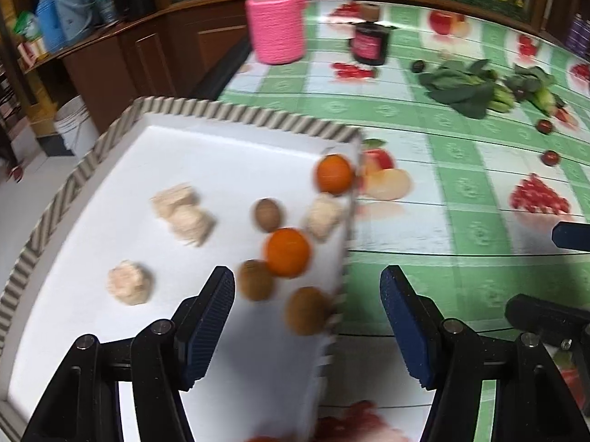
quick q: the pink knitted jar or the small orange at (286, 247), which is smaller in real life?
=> The small orange.
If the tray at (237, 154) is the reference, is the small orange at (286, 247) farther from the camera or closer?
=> Closer.
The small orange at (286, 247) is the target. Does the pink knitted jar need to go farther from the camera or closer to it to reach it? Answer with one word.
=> Closer.
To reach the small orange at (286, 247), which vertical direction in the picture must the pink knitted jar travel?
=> Down.
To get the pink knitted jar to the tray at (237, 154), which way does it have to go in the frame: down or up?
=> Down.
